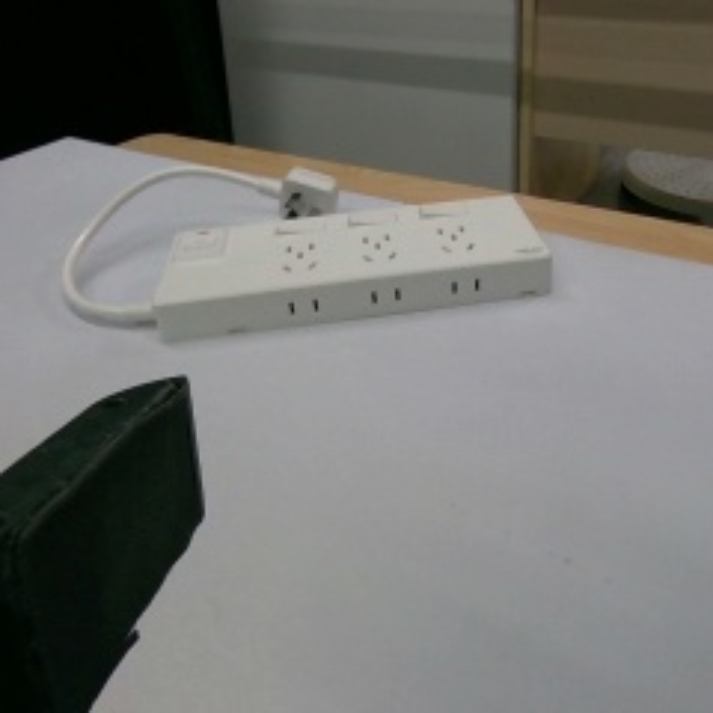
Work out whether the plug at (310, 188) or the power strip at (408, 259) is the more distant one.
the plug
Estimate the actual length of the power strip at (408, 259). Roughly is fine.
approximately 21 centimeters
